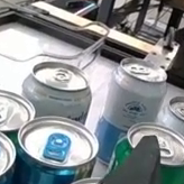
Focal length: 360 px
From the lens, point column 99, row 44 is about 50.7 centimetres away.
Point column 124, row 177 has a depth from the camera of 7.7 centimetres.
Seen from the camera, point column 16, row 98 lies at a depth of 30.5 centimetres.
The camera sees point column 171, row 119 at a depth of 34.1 centimetres.
